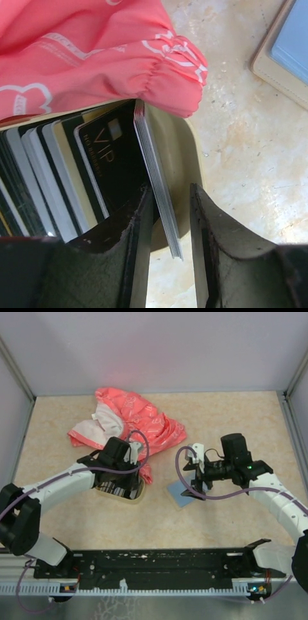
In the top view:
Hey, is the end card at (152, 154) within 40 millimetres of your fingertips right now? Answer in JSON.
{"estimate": true}
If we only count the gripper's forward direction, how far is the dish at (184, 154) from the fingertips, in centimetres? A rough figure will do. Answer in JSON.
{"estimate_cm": 3}
